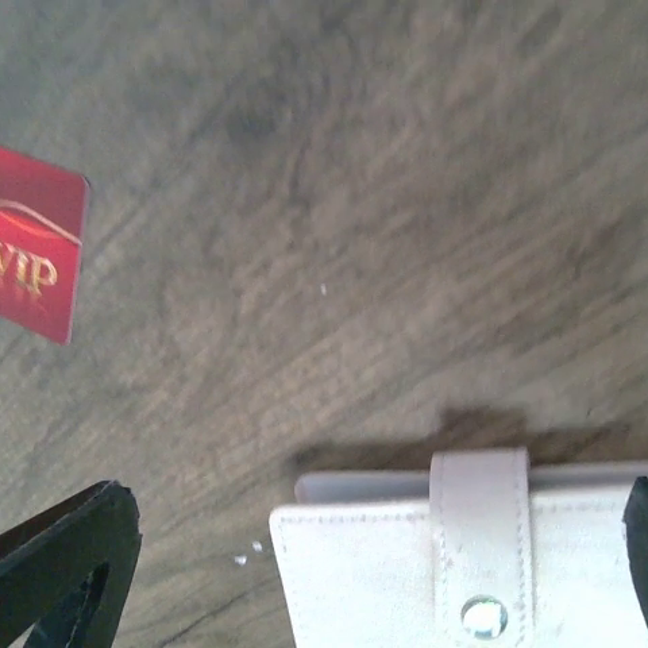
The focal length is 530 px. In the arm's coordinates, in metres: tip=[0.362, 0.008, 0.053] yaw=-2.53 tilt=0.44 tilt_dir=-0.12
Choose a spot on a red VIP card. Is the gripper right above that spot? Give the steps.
Red VIP card: at (14, 208)
Spot straight below the gripper: (433, 438)
Gap right in the image: about -0.135 m
Gap up in the image: about 0.060 m
Image right, in the arm's axes = (cos(yaw), sin(yaw)) = (cos(-2.53), sin(-2.53)) = (-0.819, -0.574)
Image up, in the arm's axes = (-sin(yaw), cos(yaw)) = (0.574, -0.819)
Move = gap right * image right + gap up * image up = -0.135 * (-0.819, -0.574) + 0.060 * (0.574, -0.819) = (0.145, 0.028) m
Target = tip + move = (0.362, 0.008) + (0.145, 0.028) = (0.507, 0.036) m
Distance to move = sqrt(0.145^2 + 0.028^2) = 0.148 m
Lined up (within 0.02 m)? 0.148 >= 0.02, so no
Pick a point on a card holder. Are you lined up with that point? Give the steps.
Card holder: at (478, 552)
Spot straight below the gripper: (433, 438)
Gap right in the image: about 0.015 m
Gap up in the image: about -0.018 m
Image right, in the arm's axes = (cos(yaw), sin(yaw)) = (cos(-2.53), sin(-2.53)) = (-0.819, -0.574)
Image up, in the arm's axes = (-sin(yaw), cos(yaw)) = (0.574, -0.819)
Move = gap right * image right + gap up * image up = 0.015 * (-0.819, -0.574) + (-0.018) * (0.574, -0.819) = (-0.023, 0.006) m
Target = tip + move = (0.362, 0.008) + (-0.023, 0.006) = (0.339, 0.014) m
Distance to move = sqrt((-0.023)^2 + 0.006^2) = 0.024 m
Lined up (within 0.02 m)? 0.024 >= 0.02, so no
